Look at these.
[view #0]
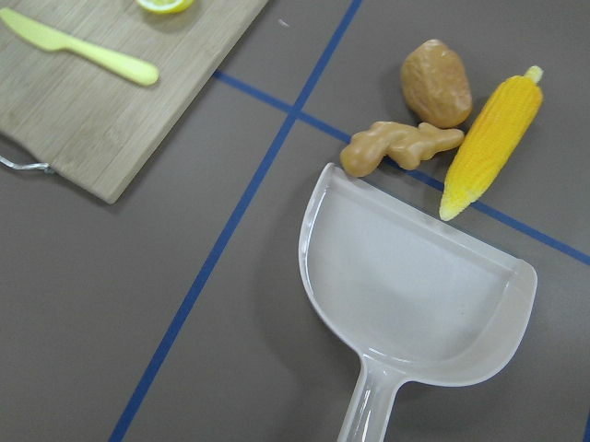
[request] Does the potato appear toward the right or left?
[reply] right
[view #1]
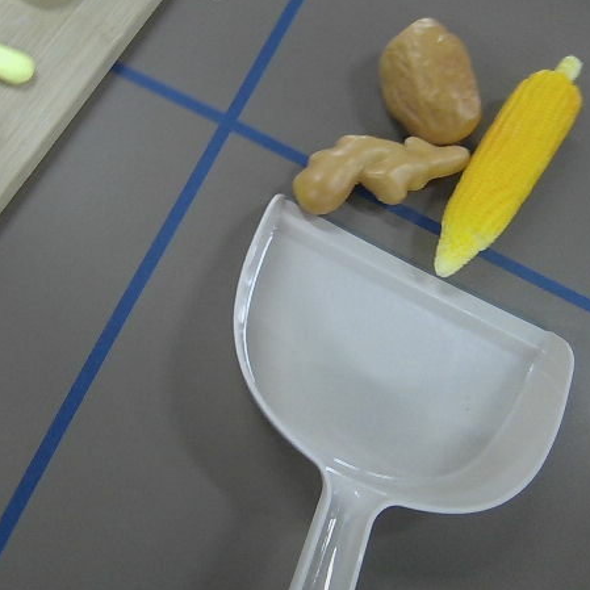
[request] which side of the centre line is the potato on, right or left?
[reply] right
